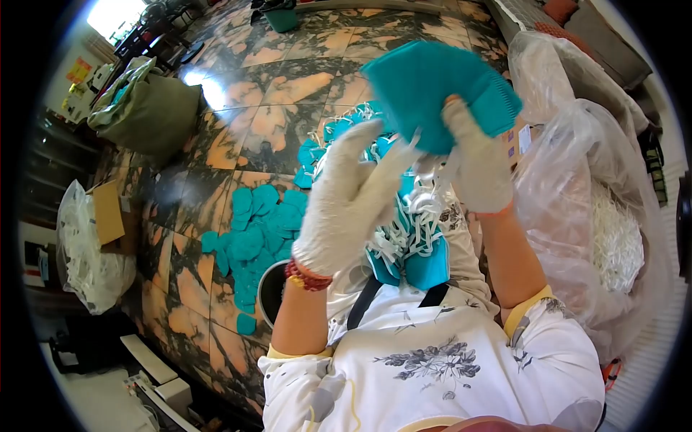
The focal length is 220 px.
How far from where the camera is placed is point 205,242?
0.924 metres

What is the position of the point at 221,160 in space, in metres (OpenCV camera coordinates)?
(-0.727, -0.360, 0.989)

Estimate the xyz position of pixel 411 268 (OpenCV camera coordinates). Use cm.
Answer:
(10.4, 7.9, 40.9)

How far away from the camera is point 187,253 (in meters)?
0.960

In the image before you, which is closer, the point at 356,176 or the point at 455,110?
the point at 455,110

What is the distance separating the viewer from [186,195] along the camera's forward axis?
102.1 cm

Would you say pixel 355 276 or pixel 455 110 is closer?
pixel 455 110

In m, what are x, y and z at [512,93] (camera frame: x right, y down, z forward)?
(0.141, -0.121, 0.136)

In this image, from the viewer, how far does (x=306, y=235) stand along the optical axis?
0.689 feet

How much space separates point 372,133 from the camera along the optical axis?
192mm

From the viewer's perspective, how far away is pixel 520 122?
0.672 metres

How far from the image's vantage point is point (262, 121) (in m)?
0.983

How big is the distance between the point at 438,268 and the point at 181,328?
137.6 cm

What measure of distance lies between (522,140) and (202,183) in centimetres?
153.7

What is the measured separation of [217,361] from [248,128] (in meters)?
1.267

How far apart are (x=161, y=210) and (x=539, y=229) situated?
6.010 feet

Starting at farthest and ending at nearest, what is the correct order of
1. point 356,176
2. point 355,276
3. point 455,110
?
1. point 355,276
2. point 356,176
3. point 455,110

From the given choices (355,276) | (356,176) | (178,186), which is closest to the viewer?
(356,176)

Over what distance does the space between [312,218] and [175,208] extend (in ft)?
4.408

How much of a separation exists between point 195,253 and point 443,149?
4.005ft

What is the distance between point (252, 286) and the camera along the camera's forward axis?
851 millimetres

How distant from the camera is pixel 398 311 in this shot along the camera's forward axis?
0.355m

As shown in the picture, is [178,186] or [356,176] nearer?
[356,176]
